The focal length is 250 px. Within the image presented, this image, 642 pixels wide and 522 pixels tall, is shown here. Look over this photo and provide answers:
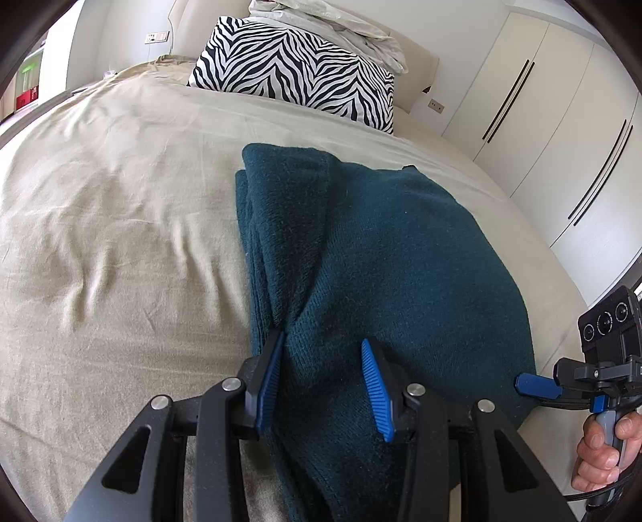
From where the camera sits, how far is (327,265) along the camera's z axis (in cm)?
14.0

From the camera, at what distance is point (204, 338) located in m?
0.110

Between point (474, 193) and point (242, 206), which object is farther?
point (474, 193)

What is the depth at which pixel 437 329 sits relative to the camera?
13.2cm

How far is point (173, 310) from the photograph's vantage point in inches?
4.41

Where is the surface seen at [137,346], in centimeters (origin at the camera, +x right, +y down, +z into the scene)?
(-8.7, 3.3, 9.1)

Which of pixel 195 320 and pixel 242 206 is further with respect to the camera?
pixel 242 206

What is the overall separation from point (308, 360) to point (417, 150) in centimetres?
63.3

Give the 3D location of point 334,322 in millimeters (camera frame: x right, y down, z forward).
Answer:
(7, 22, 122)

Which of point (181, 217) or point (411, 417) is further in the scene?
point (181, 217)

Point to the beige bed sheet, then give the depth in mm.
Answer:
(120, 240), 120 mm

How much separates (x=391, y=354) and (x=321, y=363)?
38 millimetres

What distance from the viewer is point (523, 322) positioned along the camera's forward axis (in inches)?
5.86

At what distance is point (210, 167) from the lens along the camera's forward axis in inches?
7.73

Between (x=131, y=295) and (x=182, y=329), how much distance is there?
3.8 cm

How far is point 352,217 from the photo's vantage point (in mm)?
166

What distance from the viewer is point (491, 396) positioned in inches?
4.51

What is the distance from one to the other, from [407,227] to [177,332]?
0.162m
